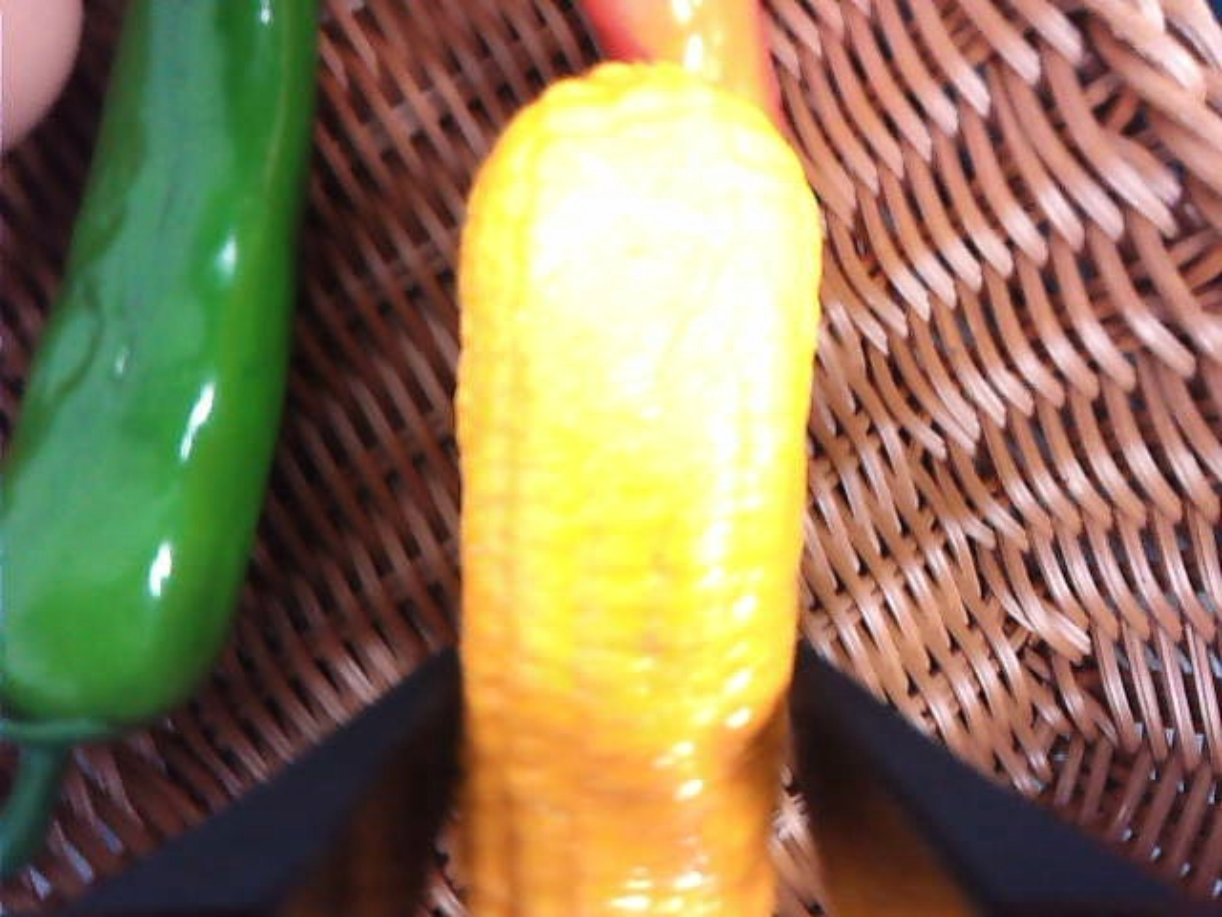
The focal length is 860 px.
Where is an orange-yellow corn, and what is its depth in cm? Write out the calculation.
Location: (631, 423)
Edges: (461, 455), (807, 461)
Size in the image = √((807 - 461)² + (461 - 455)²) = 346 px
Real size ≈ 4.1 cm
Depth = focal length · real size / size in the image = 860 · 4.1 / 346 = 10.2 cm
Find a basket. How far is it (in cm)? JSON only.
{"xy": [993, 480], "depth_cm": 15.5}
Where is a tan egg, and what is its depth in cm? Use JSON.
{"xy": [29, 58], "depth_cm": 12.1}
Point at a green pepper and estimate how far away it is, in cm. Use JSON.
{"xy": [155, 383], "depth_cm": 11.7}
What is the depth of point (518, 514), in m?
0.097
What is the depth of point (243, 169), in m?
0.120
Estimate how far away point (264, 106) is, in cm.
12.1
